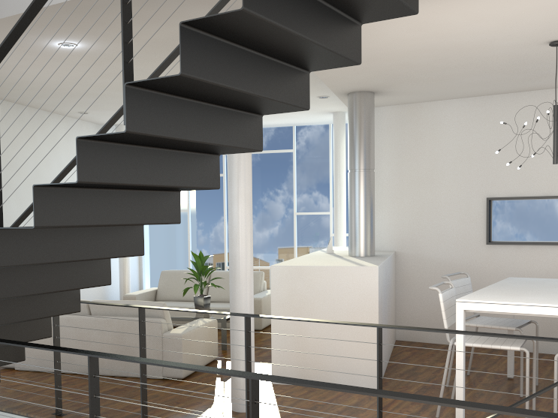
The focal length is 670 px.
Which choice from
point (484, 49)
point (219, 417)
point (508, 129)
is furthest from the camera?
point (508, 129)

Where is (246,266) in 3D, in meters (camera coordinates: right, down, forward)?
(-0.19, 0.35, 3.99)

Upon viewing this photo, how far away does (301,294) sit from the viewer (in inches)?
182

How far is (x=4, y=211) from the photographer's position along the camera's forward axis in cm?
668

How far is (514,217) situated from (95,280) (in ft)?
12.6

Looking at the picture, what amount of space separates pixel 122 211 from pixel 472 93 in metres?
3.76

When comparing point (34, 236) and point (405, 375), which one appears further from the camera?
point (405, 375)

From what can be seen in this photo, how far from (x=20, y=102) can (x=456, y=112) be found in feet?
14.2

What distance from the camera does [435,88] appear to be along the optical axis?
5533 millimetres

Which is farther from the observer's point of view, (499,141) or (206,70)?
(499,141)

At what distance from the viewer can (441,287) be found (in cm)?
608

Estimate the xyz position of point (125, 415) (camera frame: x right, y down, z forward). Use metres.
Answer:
(-0.93, 1.25, 3.91)

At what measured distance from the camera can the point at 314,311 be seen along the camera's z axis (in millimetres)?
4595

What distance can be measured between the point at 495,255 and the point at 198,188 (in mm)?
3581

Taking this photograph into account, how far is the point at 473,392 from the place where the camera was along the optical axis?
441 cm

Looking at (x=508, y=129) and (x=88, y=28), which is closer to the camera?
(x=88, y=28)

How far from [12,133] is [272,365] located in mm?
3972

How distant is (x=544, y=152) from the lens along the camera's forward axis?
5672mm

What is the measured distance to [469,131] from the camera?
597 cm

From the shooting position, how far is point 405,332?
6.24m

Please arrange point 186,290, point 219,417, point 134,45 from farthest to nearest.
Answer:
point 186,290 > point 134,45 > point 219,417

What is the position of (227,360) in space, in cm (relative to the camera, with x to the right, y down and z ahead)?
(-43, 125, 543)

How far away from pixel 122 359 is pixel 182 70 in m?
1.00
